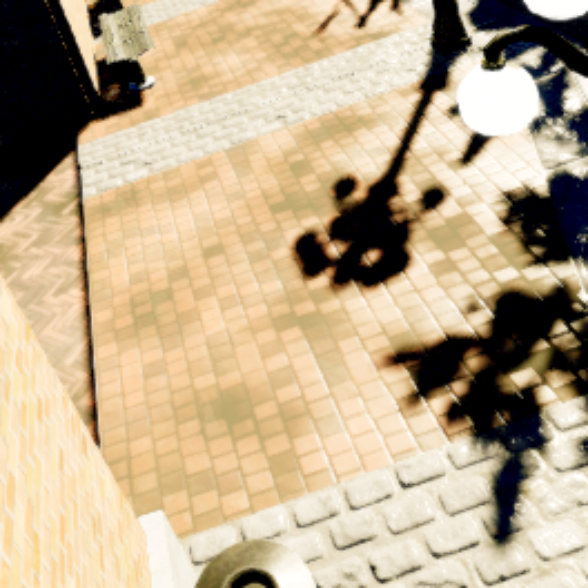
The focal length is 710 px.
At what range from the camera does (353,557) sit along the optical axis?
4.68 m

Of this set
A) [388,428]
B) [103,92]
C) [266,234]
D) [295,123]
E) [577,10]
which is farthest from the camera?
[103,92]

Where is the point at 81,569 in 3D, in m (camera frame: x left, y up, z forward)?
(0.80, -0.97, 2.79)

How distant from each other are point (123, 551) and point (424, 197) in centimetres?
451

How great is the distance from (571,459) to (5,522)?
3633 millimetres

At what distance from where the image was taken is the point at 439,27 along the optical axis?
28.4 feet

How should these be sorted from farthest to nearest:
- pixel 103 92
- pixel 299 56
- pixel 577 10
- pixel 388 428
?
pixel 103 92 → pixel 299 56 → pixel 388 428 → pixel 577 10

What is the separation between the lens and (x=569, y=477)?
15.7 feet

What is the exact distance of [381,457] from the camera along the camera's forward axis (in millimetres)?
5121

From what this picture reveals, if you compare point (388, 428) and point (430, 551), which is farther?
point (388, 428)

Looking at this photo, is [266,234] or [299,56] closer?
[266,234]

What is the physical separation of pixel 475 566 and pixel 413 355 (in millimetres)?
1523

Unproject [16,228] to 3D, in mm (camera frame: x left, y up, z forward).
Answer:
(3359, 791, 8267)

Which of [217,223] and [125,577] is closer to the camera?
[125,577]

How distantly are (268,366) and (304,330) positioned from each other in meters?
0.44

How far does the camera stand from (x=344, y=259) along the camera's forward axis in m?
6.55

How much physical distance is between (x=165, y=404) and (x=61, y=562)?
3.19 m

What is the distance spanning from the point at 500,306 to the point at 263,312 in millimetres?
1843

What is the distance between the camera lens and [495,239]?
20.8 ft

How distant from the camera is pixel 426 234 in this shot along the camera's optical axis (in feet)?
21.5

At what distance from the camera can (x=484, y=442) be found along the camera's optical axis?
5049 mm

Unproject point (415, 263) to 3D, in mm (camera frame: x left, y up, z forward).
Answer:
(-981, 315, 6320)

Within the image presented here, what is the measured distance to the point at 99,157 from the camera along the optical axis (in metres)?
8.82
